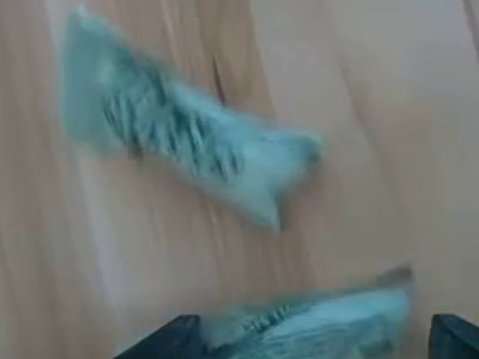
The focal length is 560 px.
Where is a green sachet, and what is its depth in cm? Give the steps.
Location: (132, 110)
Edges: (61, 65), (290, 189)
Apparent span = √((290 - 61)² + (189 - 65)²) = 260 px
Real span ≈ 5.4 cm
Distance from the camera = focal length · real span / apparent span = 560 · 5.4 / 260 = 11.6 cm
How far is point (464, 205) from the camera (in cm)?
11.4
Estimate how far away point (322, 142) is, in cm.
11.7
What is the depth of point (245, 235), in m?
0.117
